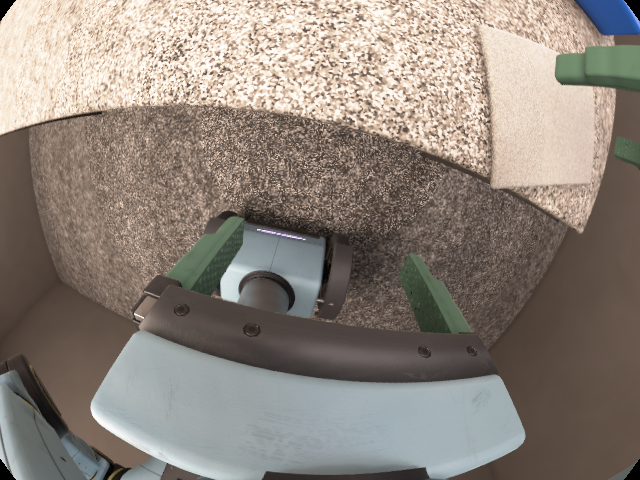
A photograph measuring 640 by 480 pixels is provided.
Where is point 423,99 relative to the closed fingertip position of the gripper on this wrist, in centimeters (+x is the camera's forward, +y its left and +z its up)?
(3.8, -10.1, 14.8)

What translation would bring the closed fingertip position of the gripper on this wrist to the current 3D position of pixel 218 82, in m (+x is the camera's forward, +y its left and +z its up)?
(0.034, 0.109, 0.169)

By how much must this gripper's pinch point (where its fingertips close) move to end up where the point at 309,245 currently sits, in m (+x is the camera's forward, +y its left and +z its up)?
(0.689, 0.042, -0.014)

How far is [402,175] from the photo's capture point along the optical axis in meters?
0.925

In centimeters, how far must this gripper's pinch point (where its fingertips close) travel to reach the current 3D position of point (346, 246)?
67.0

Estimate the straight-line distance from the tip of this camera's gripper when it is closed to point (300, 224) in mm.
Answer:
900

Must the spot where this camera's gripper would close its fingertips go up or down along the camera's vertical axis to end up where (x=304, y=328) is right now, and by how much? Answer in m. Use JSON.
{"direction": "down", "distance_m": 0.018}

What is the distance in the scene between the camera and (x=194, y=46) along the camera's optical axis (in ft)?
0.539

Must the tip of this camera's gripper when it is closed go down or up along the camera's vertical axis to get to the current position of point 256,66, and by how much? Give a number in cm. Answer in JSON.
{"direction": "up", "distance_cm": 17.8}

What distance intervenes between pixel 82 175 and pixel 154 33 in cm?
156.1

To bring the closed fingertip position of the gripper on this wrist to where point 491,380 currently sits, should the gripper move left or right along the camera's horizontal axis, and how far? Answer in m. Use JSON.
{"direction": "right", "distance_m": 0.049}

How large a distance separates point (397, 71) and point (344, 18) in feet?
0.253

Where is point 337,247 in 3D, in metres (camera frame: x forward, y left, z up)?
(0.807, -0.061, -0.026)

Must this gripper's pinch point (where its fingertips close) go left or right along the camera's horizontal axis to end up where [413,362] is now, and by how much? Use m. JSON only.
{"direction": "right", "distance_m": 0.022}

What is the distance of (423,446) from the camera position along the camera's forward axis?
0.033 metres

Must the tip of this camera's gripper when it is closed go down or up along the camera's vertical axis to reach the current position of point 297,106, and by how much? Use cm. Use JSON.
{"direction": "up", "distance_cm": 13.6}

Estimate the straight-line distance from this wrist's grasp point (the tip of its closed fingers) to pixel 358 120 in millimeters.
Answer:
138

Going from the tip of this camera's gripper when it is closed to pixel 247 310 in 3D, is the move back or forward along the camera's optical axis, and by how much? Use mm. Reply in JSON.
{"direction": "back", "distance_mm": 91}

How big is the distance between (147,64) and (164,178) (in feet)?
3.166

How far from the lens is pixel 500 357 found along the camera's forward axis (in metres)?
1.358
